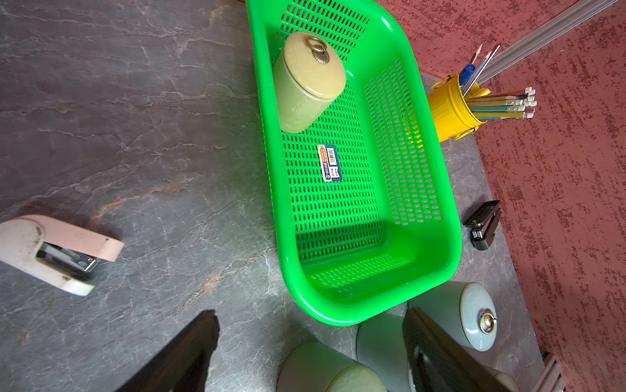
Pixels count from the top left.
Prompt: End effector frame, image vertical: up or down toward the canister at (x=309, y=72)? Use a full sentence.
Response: From the wrist cam's viewpoint, getting the tool on the canister at (x=309, y=72) means going up.

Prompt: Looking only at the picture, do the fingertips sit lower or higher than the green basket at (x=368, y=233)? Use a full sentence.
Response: In the picture, the fingertips appear lower than the green basket at (x=368, y=233).

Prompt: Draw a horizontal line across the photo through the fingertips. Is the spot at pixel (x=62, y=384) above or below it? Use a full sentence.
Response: The spot at pixel (x=62, y=384) appears below the fingertips in the photo.

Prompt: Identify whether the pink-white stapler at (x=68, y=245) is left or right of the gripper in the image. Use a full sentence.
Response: To center on the pink-white stapler at (x=68, y=245), the arm must translate left.

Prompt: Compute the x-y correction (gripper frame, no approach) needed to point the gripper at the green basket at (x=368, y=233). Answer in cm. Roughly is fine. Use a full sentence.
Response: Aligning the claw with the green basket at (x=368, y=233) in the gripper frame takes 9 cm right and 12 cm down.

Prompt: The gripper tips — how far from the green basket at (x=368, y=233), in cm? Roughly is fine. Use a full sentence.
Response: Right now, the green basket at (x=368, y=233) is 27 cm from the gripper tips.

